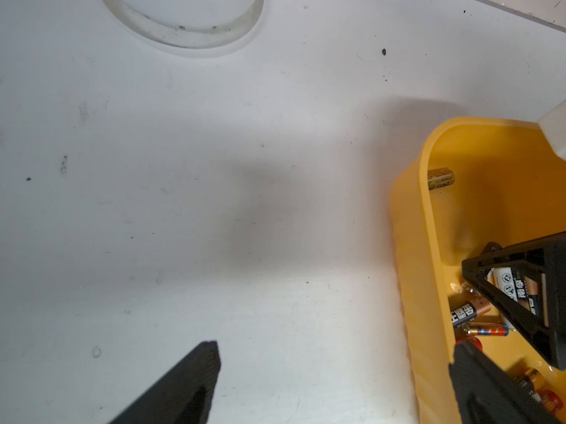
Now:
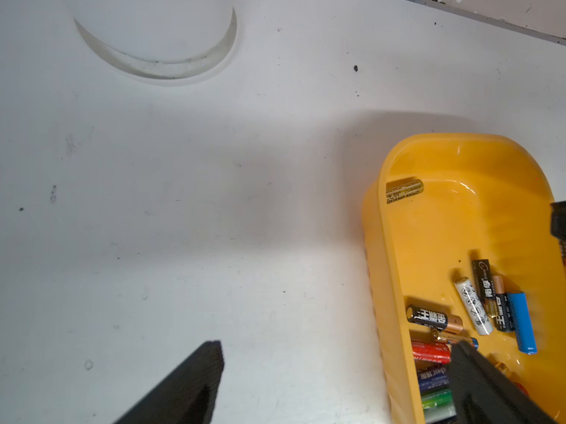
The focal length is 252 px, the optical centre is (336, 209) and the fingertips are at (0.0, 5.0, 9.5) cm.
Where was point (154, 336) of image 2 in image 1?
[166, 325]
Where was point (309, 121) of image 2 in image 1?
[335, 104]
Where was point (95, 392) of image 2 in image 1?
[101, 383]
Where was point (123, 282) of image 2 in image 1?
[135, 265]
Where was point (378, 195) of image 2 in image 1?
[419, 179]
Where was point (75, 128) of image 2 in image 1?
[88, 95]
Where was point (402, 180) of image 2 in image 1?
[434, 170]
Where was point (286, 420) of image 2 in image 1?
[307, 422]
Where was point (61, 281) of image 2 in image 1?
[68, 260]
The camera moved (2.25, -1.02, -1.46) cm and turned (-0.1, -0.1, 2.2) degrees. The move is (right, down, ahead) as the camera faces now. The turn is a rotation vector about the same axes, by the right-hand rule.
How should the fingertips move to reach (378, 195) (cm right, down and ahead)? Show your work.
Match in image 1: (419, 179)
Lens distortion: small
With the camera's turn undone = (419, 179) rotated by (0.1, 0.1, -2.2) degrees = (418, 175)
Shift in x = 418 - 378 = 40 px
Pixels from centre = 418 - 336 = 82 px
Depth = (focal length * move right - pixels from centre * move ahead) / shift = (252 * 2.25 - 82 * (-1.46)) / 40 = (567 - (-119.72)) / 40 = 686.72 / 40 = 17.2 cm
Right of the camera = (x - centre x) * depth / focal length = (378 - 336) * 17.2 / 252 = 2.9 cm
Down from the camera = (y - centre y) * depth / focal length = (195 - 209) * 17.2 / 252 = -1.0 cm
Offset = (right, down, depth) - fingertips = (2.9, -1.0, 17.2) - (0.0, 5.0, 9.5) = (2.9, -6.0, 7.7) cm
Would closing now pinch that exact spot? no
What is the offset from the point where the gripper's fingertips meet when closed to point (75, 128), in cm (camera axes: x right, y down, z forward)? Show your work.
Match in image 1: (88, 95)
Lens distortion: small, but non-square pixels can throw off triangulation
Depth ~ 18.7 cm
Right of the camera ~ -19.5 cm
Down from the camera ~ -5.7 cm
Offset = (right, down, depth) - fingertips = (-19.5, -5.7, 18.7) - (0.0, 5.0, 9.5) = (-19.5, -10.7, 9.2) cm
Would closing now pinch that exact spot? no
